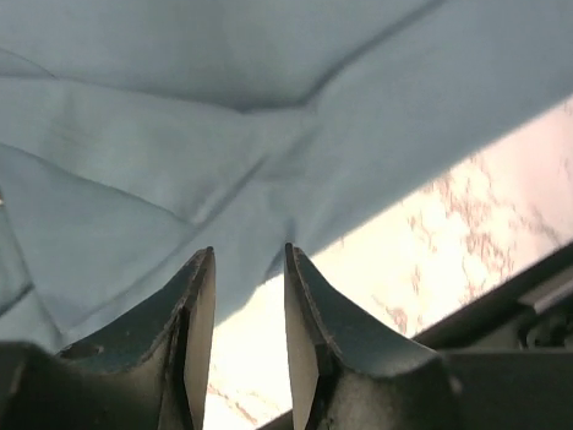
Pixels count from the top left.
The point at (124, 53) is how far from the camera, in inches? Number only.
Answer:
12.1
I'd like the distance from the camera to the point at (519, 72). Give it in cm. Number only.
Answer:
42.7
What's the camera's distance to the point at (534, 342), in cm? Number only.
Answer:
45.7
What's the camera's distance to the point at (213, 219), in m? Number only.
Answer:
0.342
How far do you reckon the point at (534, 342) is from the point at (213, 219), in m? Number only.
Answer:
0.322
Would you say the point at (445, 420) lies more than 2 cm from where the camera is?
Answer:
Yes
